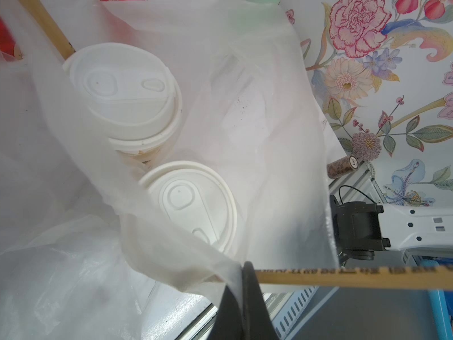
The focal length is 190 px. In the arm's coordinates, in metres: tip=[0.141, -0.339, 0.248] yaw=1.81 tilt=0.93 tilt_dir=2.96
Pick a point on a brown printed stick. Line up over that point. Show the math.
Brown printed stick: pixel (386, 273)
Spot straight below the gripper: (169, 252)
Gap right in the image ≈ 0.029 m
Gap up in the image ≈ 0.004 m
Image right, in the arm's axes = (cos(yaw), sin(yaw)) = (cos(1.81), sin(1.81)) = (-0.237, 0.972)
Image up, in the arm's axes = (-sin(yaw), cos(yaw)) = (-0.972, -0.237)
Move = gap right × image right + gap up × image up = 0.029 × (-0.237, 0.972) + 0.004 × (-0.972, -0.237) = (-0.011, 0.027) m
Goal = tip + move = (0.141, -0.339) + (-0.011, 0.027) = (0.130, -0.312) m
Length of the move = √((-0.011)² + 0.027²) = 0.029 m
Lined up before the move (within 0.02 m)? 0.029 ≥ 0.02, so no
